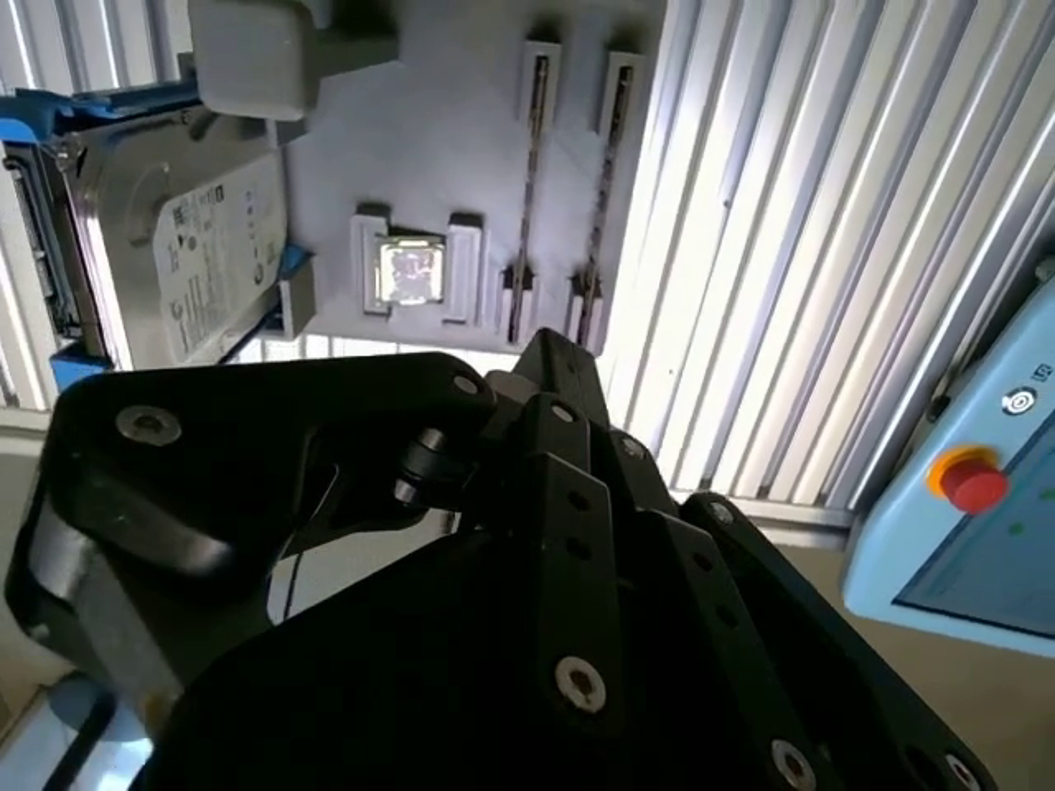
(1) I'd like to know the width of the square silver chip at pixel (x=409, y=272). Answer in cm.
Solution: 3.5 centimeters
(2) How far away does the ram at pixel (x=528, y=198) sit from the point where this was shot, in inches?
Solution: 12.7 inches
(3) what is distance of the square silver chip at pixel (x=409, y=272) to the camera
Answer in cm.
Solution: 33.6 centimeters
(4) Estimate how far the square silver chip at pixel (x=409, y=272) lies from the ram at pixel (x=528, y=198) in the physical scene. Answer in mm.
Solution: 71 millimeters
